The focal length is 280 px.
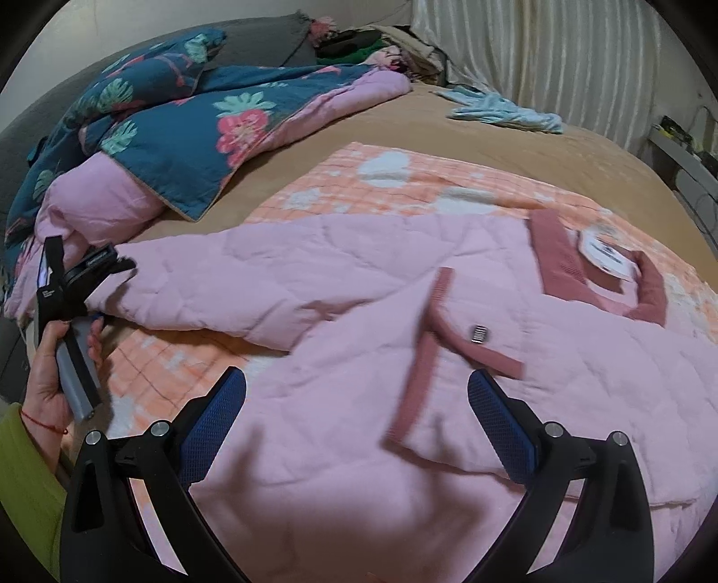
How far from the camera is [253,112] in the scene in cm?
44.9

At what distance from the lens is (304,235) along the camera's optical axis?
29.1 cm

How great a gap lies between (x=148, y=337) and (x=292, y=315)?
20.0 centimetres

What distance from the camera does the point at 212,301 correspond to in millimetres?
223

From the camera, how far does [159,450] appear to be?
52 mm

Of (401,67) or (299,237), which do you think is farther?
(401,67)

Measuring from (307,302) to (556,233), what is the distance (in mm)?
282

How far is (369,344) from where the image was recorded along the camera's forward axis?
197 millimetres

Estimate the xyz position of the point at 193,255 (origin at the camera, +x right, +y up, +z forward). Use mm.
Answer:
(-209, 50, 305)

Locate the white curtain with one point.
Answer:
(561, 54)

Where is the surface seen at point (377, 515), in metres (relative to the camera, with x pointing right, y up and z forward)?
(0.012, -0.128, 0.121)

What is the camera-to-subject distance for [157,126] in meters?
0.358

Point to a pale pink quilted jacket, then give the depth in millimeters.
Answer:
[341, 287], 227 millimeters

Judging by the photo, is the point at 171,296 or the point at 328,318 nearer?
the point at 328,318

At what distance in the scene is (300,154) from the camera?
53.8 centimetres

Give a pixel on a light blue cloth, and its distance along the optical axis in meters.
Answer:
[503, 110], 0.669 meters

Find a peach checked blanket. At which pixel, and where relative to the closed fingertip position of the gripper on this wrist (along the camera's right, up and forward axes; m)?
[395,180], offset (0.060, 0.219, 0.281)

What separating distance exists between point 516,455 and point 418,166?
47.4 cm

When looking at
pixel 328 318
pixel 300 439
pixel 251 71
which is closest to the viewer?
pixel 300 439

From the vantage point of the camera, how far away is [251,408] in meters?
0.165

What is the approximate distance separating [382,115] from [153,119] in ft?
2.123
